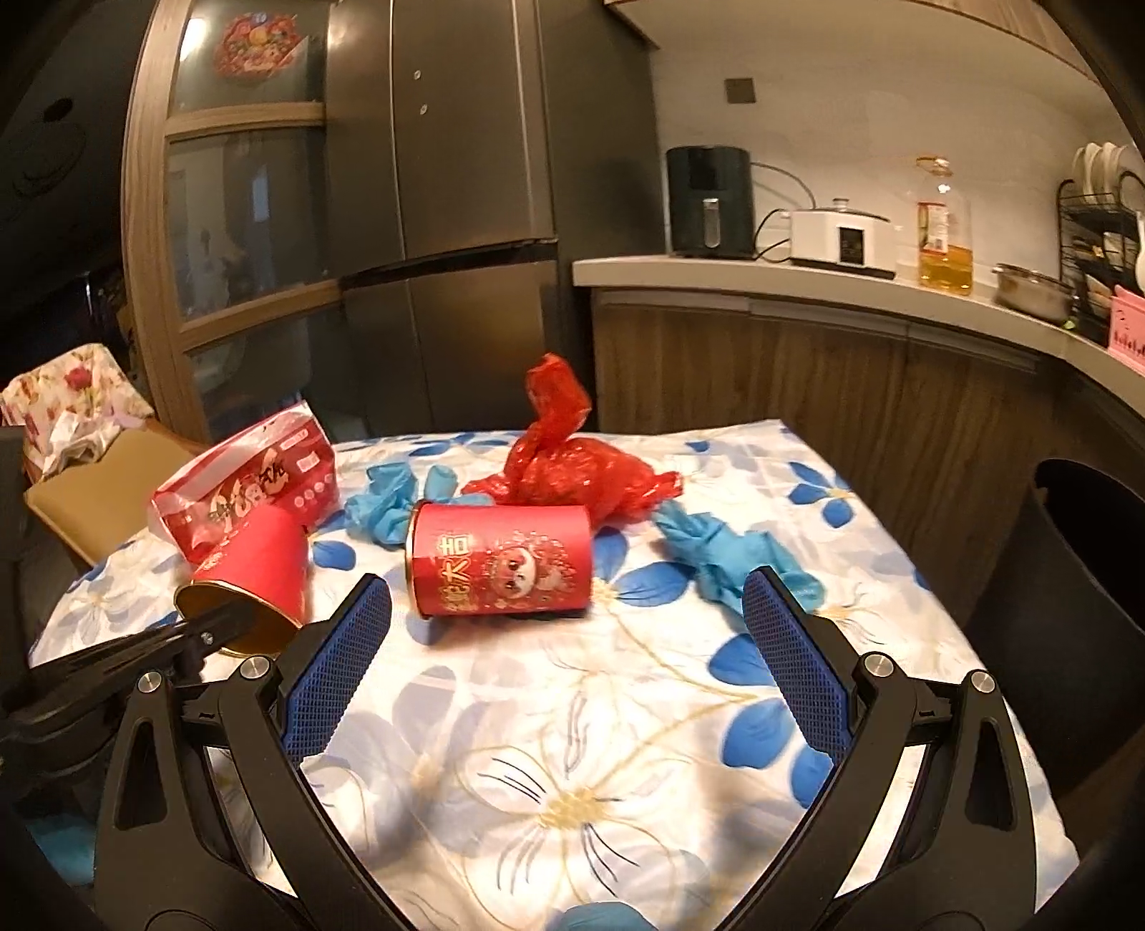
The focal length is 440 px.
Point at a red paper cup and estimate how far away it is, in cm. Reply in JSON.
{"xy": [471, 561], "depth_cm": 18.0}
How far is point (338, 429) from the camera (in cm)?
126.7
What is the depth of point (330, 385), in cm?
119.9
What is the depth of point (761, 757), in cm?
13.0
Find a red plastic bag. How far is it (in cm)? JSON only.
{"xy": [550, 467], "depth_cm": 26.1}
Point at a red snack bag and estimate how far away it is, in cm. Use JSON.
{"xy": [280, 460], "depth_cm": 27.0}
